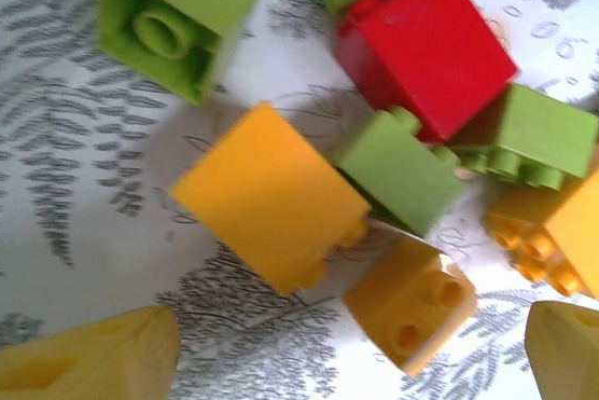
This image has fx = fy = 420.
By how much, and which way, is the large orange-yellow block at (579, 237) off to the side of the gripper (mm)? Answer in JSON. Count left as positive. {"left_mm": -68}
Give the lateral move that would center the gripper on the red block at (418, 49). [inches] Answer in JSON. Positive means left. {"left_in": -0.7}
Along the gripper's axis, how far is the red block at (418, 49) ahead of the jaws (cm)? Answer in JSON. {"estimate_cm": 4.4}
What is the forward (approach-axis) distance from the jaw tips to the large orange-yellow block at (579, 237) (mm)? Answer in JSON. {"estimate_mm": 33}
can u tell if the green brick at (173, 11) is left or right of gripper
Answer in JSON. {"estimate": "left"}
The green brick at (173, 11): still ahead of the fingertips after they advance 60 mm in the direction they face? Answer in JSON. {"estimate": false}
